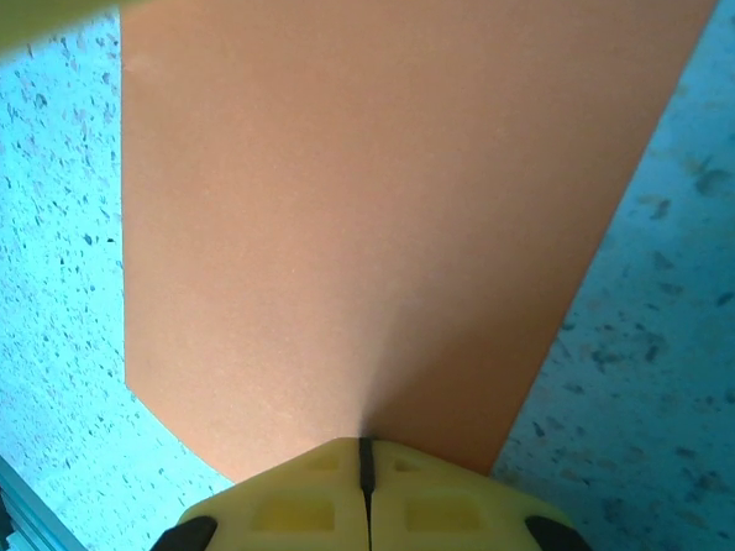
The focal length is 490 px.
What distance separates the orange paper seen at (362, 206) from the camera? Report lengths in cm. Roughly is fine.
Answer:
The distance between the lens and the orange paper seen at (362, 206) is 8cm.
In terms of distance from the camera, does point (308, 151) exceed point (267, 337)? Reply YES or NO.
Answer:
NO
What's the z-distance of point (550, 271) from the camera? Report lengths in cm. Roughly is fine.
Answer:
In this image, the depth of point (550, 271) is roughly 6cm.
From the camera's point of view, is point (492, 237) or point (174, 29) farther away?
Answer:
Comparing point (492, 237) and point (174, 29), the more distant object is point (174, 29).
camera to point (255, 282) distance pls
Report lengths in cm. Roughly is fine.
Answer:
From the viewpoint of this photo, point (255, 282) is 10cm away.
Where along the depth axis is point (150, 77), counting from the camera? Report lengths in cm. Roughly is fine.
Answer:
The estimated depth of point (150, 77) from the camera is 10cm.
